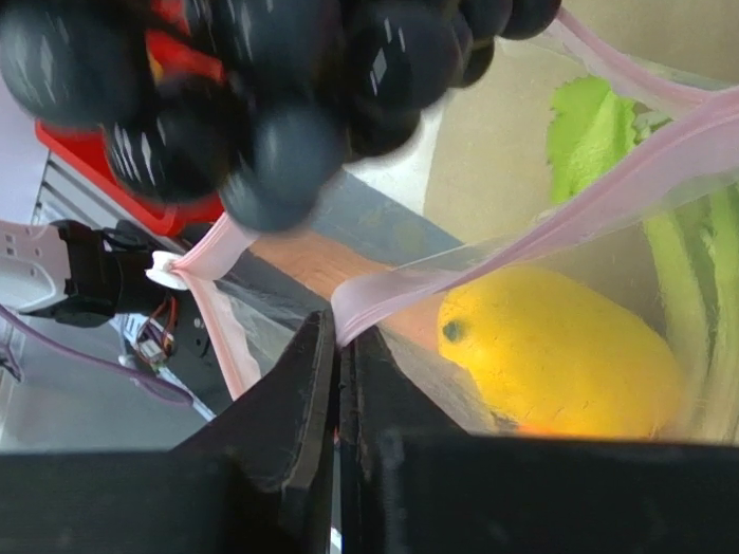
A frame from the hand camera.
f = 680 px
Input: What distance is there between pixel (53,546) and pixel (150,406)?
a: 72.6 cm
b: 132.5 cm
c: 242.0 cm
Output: a: 72.6 cm
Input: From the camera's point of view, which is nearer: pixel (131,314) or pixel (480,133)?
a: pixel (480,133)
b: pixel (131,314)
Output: a: pixel (480,133)
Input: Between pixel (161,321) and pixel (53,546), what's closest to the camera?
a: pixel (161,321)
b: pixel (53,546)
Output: b: pixel (53,546)
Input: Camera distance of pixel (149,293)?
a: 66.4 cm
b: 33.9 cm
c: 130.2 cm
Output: a: 66.4 cm
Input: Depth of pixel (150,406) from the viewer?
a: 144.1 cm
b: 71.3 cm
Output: b: 71.3 cm
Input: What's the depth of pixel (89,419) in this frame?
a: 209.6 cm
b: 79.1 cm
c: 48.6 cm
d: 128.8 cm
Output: b: 79.1 cm
